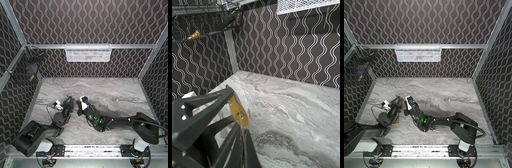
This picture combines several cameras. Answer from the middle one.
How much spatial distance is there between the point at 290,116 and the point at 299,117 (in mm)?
31

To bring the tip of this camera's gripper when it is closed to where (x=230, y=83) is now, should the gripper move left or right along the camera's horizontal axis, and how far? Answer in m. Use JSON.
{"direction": "left", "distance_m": 0.154}

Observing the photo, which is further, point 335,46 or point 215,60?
point 215,60

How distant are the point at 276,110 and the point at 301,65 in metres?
0.29

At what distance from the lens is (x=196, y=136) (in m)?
0.09

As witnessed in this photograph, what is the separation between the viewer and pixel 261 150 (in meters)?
0.28

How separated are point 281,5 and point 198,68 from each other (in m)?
0.49

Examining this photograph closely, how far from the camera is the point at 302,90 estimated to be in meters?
0.48

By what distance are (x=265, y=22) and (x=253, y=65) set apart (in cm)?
26.3

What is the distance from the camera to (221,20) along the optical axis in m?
0.55

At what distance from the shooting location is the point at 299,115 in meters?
0.37

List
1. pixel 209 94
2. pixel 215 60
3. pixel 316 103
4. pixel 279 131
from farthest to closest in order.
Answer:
pixel 215 60 > pixel 316 103 > pixel 279 131 > pixel 209 94

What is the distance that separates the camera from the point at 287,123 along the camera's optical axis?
1.142ft

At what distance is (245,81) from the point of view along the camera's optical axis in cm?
58.9

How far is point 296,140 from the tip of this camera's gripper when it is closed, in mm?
269

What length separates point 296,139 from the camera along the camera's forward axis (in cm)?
30.4

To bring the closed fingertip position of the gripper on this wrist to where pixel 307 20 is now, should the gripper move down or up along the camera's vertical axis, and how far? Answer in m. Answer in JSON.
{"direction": "up", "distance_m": 0.309}

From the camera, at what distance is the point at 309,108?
39.3 centimetres

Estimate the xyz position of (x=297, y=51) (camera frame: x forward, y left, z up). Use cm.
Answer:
(51.4, -20.9, 15.9)

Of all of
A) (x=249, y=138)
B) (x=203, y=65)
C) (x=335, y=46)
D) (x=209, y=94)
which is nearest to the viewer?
(x=249, y=138)

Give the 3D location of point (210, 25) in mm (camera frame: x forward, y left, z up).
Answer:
(520, 273, 327)

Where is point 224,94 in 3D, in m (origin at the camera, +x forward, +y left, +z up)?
(0.123, 0.043, -0.013)

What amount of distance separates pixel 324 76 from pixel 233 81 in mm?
490

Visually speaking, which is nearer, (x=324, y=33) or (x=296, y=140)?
(x=296, y=140)

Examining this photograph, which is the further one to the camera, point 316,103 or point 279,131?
point 316,103

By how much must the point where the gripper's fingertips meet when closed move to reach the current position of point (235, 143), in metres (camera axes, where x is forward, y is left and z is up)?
(-0.021, 0.003, 0.004)

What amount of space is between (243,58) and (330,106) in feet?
1.82
